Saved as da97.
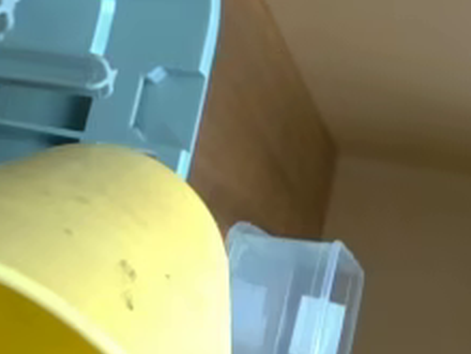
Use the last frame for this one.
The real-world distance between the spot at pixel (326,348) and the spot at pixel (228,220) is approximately 33 centimetres.
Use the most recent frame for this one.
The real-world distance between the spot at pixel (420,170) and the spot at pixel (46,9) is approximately 95 centimetres.
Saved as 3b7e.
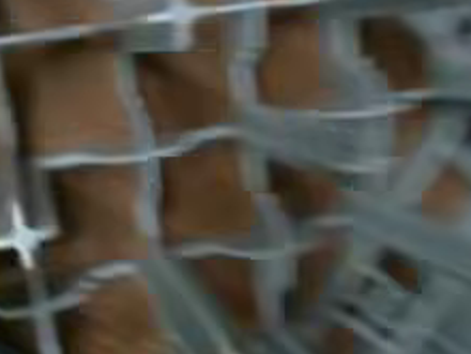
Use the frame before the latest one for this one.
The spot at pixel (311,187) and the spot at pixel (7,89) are 79 centimetres apart.
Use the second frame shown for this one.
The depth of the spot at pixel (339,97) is 24 centimetres.
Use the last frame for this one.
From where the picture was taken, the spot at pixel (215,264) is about 25 centimetres away.
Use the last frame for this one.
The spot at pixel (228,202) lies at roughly 24 centimetres from the camera.
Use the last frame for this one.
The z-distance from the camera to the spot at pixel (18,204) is 21 centimetres.
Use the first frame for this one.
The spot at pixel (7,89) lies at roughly 27 centimetres from the camera.
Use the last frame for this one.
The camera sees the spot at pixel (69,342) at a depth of 23 centimetres.
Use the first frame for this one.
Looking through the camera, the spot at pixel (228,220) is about 66 centimetres away.
